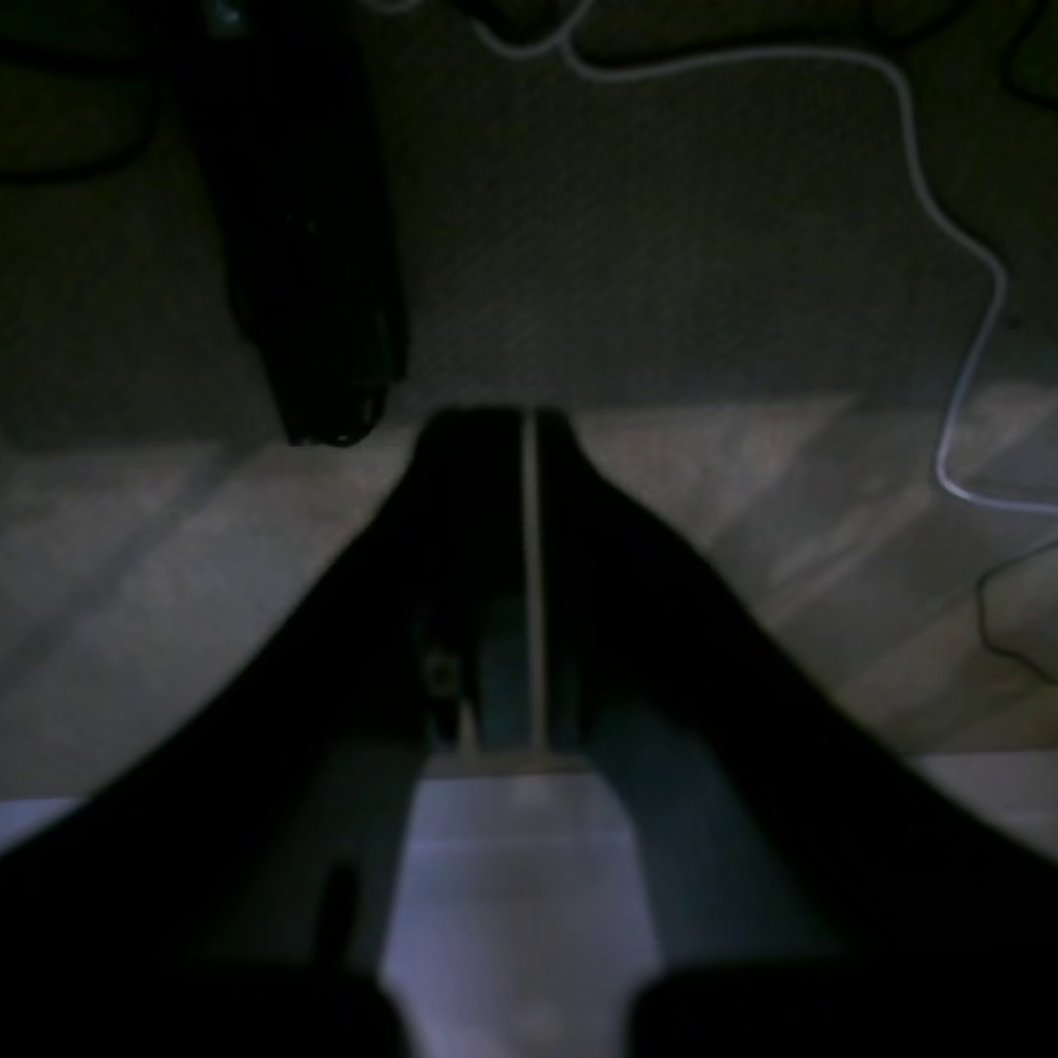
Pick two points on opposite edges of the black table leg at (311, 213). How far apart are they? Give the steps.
Physical span: about 11.3 cm
Endpoints: (223, 236), (387, 195)
Span in pixels = sqrt((387 - 223)^2 + (236 - 195)^2) = 169 px
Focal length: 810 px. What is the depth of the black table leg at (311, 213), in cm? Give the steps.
Distance = focal length * physical span / span in pixels = 810 * 11.3 / 169 = 54.2 cm
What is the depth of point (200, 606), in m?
0.852
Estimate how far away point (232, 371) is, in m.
0.659
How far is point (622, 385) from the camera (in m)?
0.674
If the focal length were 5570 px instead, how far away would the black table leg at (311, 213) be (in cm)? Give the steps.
Distance = focal length * physical span / span in pixels = 5570 * 11.3 / 169 = 372.4 cm
